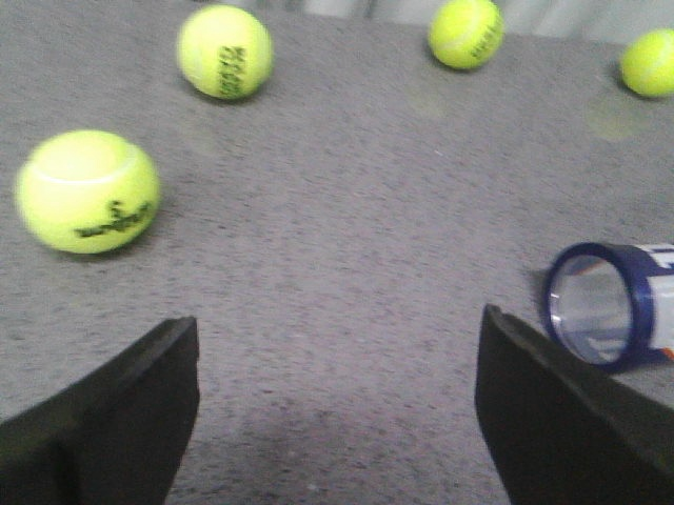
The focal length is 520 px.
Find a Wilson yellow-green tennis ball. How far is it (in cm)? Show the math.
Position in the image: (87, 184)
Opposite edges: (87, 130), (87, 253)
Size in the image = 253 - 130 = 123 px
Real size ≈ 6.4 cm
Depth = focal length · real size / size in the image = 520 · 6.4 / 123 = 27.1 cm
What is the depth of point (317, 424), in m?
0.269
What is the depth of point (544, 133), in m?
0.471
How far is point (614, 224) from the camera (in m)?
0.413
